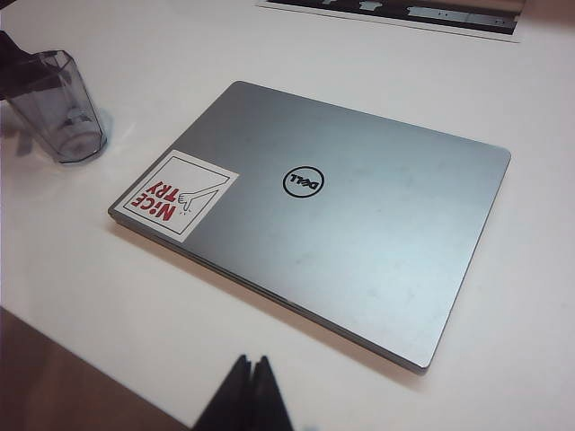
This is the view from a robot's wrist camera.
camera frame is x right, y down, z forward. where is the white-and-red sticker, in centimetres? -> (-12.0, -1.2, 40.2)
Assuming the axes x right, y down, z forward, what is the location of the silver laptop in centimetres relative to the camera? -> (4.8, 0.1, 36.5)
